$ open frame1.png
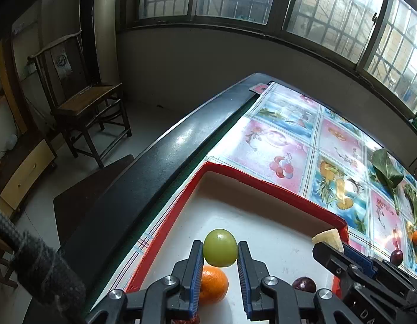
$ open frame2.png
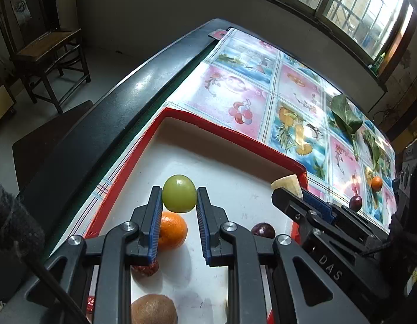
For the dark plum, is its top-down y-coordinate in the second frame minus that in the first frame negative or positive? negative
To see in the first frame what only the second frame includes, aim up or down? down
